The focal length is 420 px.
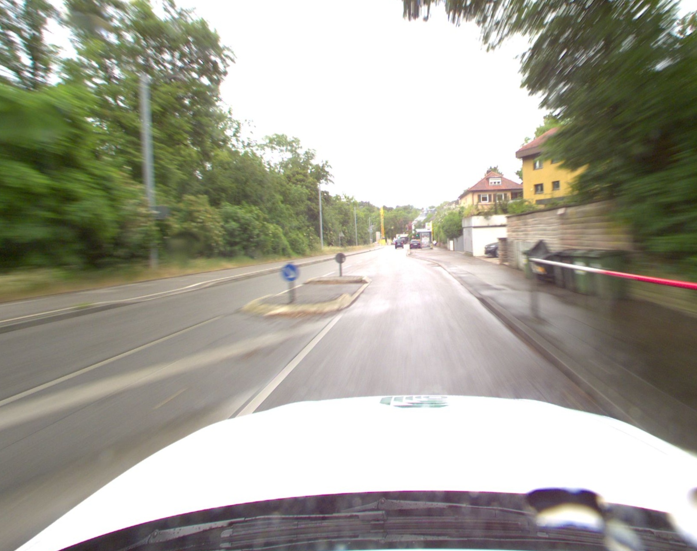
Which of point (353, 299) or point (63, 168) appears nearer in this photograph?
point (353, 299)

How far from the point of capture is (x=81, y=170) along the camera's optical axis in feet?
49.5

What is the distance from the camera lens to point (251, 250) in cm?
3040

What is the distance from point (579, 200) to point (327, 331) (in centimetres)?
629

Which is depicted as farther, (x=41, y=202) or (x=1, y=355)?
(x=41, y=202)

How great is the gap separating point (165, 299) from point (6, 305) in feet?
10.5

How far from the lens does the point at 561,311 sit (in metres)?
7.13

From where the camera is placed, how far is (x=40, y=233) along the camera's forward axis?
13.4 metres

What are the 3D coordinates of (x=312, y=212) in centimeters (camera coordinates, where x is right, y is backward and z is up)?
(-479, -6114, 907)

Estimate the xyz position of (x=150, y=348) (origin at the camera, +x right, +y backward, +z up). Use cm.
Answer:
(-274, -654, -100)

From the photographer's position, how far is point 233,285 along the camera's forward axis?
51.6ft

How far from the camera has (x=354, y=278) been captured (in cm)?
1517

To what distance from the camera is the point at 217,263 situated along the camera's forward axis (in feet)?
80.8

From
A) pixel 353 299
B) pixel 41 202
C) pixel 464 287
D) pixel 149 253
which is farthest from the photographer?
pixel 149 253

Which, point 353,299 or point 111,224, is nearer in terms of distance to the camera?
point 353,299

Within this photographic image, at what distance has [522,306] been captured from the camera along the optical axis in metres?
7.98

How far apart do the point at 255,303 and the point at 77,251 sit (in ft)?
33.7

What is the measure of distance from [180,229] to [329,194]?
5606 centimetres

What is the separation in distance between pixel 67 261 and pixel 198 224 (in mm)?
10136

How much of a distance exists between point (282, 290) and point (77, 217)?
6639mm

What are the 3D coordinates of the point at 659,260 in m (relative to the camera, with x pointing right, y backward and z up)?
(6.10, -7.36, 0.27)

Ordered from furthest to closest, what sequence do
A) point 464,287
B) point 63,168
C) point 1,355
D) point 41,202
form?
1. point 63,168
2. point 41,202
3. point 464,287
4. point 1,355

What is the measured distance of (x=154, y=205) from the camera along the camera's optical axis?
1966cm
